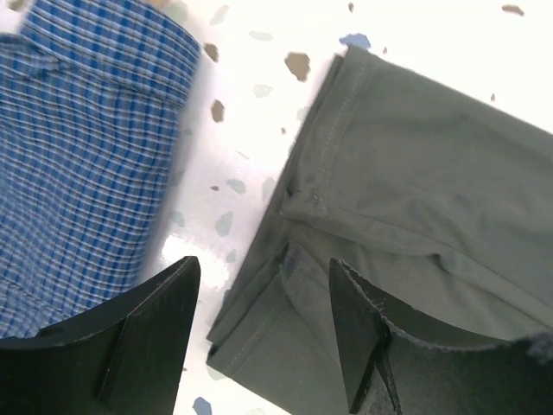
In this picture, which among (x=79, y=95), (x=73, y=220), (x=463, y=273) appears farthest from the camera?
(x=463, y=273)

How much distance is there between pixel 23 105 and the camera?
0.174 meters

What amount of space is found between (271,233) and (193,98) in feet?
0.326

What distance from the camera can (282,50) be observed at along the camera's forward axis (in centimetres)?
21.1

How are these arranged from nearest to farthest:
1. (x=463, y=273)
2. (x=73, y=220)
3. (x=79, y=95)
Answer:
(x=79, y=95) < (x=73, y=220) < (x=463, y=273)

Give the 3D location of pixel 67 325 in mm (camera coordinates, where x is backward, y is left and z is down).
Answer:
(-76, 49, 26)

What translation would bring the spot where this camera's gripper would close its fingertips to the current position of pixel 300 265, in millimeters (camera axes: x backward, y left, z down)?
(-66, -20, 11)

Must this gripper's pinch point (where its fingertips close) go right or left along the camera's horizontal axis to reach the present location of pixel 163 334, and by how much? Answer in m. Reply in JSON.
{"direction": "left", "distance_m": 0.028}

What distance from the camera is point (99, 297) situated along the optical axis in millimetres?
193

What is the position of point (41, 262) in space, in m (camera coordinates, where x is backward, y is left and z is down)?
(-0.197, 0.143, 0.031)

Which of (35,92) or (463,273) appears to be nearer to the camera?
(35,92)

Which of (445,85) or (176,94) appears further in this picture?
(445,85)

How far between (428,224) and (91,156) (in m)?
0.201

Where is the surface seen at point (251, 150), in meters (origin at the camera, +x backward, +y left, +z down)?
(-0.214, 0.020, -0.038)

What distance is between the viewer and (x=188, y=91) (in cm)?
19.6

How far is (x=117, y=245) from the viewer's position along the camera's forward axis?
0.190m

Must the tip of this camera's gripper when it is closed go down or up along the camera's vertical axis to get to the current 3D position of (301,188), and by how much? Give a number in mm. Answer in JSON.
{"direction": "up", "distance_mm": 38}

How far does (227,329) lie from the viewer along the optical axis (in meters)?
0.217

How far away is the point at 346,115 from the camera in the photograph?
0.690 feet

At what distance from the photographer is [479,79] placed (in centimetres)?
20.5

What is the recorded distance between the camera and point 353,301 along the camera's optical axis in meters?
0.101

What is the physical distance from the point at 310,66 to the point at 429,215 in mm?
119

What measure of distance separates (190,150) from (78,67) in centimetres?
7.5

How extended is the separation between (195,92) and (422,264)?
0.180m

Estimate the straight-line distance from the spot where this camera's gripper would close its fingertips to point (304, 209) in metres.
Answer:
0.072

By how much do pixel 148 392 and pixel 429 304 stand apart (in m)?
0.177

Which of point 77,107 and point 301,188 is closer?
point 77,107
